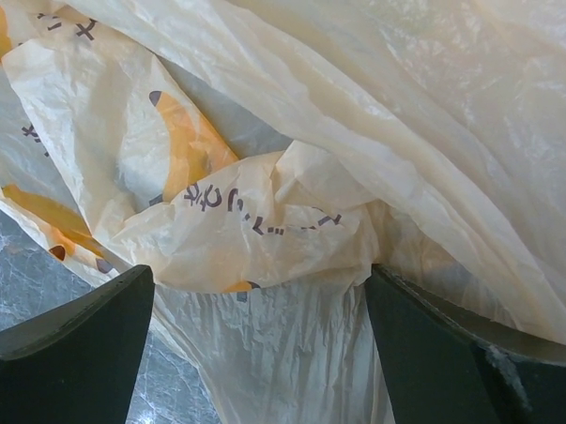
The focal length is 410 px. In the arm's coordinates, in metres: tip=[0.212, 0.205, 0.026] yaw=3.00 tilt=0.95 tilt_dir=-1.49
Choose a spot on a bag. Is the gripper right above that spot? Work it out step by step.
Bag: at (465, 173)
Where the gripper would land: (259, 273)
Error right in the image ~ 0.071 m
Error up in the image ~ 0.034 m
Image right, in the arm's axes = (cos(yaw), sin(yaw)) = (cos(3.00), sin(3.00)) = (-0.990, 0.141)
Image up, in the arm's axes = (-sin(yaw), cos(yaw)) = (-0.141, -0.990)
Move = error right * image right + error up * image up = 0.071 * (-0.990, 0.141) + 0.034 * (-0.141, -0.990) = (-0.075, -0.024) m
New position = tip + move = (0.212, 0.205) + (-0.075, -0.024) = (0.137, 0.181) m
Length of the move = sqrt((-0.075)**2 + (-0.024)**2) = 0.079 m
Lined up (within 0.02 m)? 0.079 >= 0.02, so no
